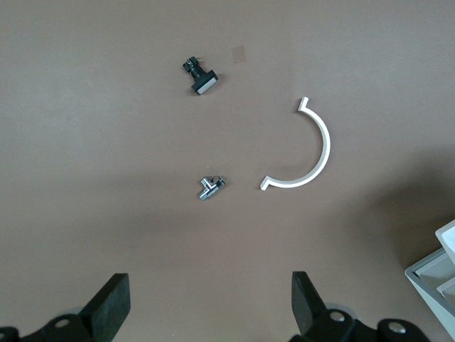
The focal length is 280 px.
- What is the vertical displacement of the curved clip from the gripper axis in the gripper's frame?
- Up: 24mm
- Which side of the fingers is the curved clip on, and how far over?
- Right: 168mm
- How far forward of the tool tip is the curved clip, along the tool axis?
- 382mm
